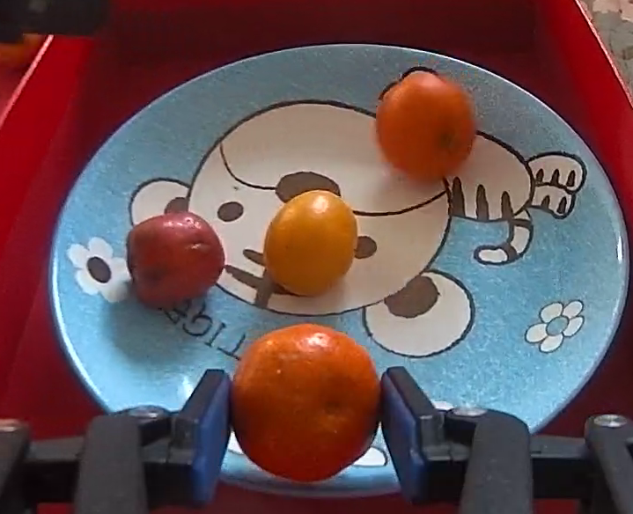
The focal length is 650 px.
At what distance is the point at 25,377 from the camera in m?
0.220

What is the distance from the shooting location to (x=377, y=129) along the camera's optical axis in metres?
0.257

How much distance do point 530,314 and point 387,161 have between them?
0.091 metres

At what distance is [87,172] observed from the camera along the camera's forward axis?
0.798ft

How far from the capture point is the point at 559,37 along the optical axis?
0.276 metres

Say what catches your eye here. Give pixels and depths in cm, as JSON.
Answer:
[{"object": "blue plate", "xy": [580, 245], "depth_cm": 21.9}]

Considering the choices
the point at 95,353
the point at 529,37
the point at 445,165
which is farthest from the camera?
the point at 529,37

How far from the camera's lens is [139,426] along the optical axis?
0.092m

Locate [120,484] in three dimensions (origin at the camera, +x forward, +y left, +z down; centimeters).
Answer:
(7.4, 2.4, 2.8)

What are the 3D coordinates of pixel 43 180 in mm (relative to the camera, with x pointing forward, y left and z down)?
(255, 114, -31)

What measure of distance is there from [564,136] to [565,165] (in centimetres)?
1.2

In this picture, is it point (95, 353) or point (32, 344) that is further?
point (32, 344)

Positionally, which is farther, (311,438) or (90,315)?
(90,315)

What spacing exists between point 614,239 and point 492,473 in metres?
0.152

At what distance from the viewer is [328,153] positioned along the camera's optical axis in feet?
0.916

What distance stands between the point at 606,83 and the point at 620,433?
0.178m

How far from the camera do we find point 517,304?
22.3 cm

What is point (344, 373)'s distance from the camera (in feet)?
0.406
